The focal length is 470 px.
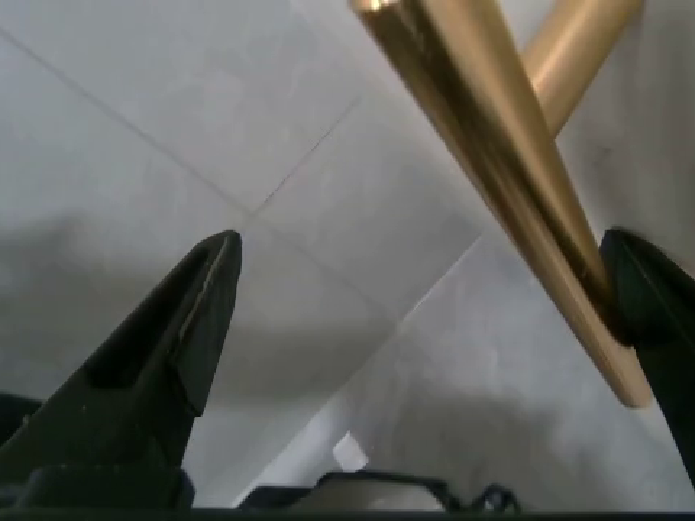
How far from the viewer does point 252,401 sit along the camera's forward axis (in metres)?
0.83

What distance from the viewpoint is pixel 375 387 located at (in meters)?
0.84

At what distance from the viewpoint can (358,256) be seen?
0.75 metres

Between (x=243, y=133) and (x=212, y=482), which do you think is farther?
(x=212, y=482)

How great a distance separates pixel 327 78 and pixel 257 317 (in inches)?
14.31

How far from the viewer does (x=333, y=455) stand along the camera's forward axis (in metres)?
0.83

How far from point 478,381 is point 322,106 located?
1.548 feet

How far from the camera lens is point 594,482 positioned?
1.910 ft

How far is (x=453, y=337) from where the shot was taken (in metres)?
0.79

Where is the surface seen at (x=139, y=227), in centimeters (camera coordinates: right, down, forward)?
(-24.3, -3.8, 58.3)

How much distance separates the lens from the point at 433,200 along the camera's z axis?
74.6cm

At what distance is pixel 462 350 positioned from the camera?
774 mm

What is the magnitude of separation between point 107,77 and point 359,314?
50.3 cm

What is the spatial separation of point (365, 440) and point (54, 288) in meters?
0.51

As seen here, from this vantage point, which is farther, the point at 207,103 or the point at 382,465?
the point at 382,465

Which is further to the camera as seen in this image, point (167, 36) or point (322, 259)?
point (322, 259)

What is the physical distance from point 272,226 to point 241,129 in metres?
0.14

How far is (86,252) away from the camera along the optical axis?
576 mm

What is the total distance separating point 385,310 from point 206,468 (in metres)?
0.43

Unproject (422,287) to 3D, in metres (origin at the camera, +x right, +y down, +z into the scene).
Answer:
(0.135, 0.048, 0.850)

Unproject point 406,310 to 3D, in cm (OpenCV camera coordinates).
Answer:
(10.8, 9.1, 86.4)
